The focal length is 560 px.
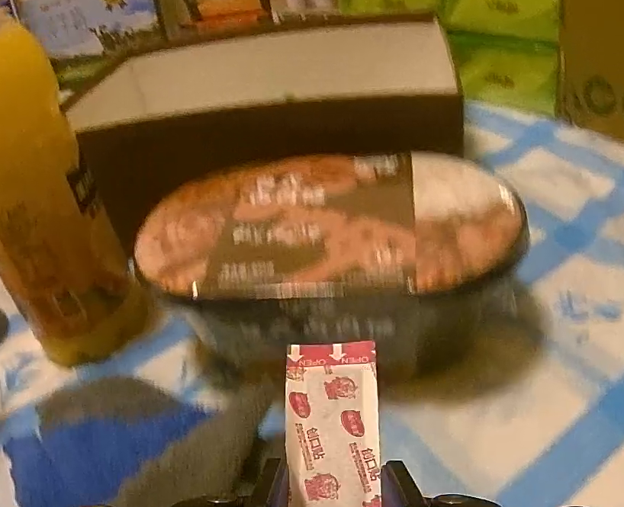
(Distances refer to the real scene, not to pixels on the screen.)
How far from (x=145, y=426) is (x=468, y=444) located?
0.163 metres

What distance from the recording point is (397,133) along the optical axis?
360 millimetres

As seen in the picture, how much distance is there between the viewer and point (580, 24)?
48.8cm

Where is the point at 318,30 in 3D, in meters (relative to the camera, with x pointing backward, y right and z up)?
(-0.563, 0.005, 0.232)

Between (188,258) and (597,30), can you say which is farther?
(597,30)

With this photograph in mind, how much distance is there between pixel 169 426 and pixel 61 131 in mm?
185

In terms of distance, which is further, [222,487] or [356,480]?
[222,487]

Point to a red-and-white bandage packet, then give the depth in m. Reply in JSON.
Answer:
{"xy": [334, 466], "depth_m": 0.141}

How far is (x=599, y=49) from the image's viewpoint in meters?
0.483

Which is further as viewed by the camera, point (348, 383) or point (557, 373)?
point (557, 373)

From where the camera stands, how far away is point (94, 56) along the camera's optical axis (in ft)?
3.045

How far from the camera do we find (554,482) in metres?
0.241

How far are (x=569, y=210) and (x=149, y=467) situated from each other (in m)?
0.357

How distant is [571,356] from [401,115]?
18.1cm

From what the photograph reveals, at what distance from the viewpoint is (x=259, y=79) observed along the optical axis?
0.604 metres

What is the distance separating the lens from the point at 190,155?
0.387 metres

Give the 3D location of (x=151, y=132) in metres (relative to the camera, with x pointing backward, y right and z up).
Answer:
(-0.381, -0.111, 0.086)

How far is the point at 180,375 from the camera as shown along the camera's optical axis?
0.341m
